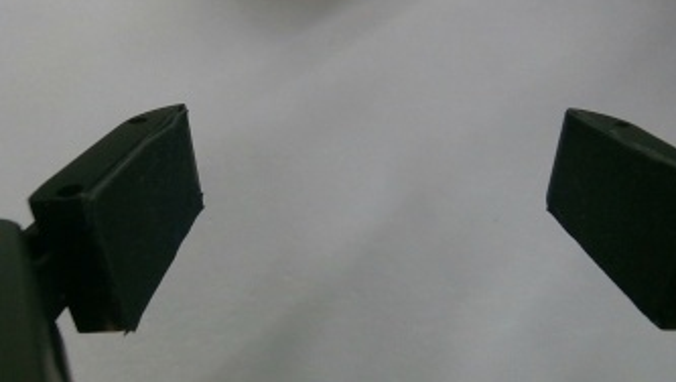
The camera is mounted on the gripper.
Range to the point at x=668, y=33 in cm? 22.8 cm
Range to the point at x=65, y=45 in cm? 22.4 cm
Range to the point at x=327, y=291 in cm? 15.8 cm
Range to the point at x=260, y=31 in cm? 22.8 cm
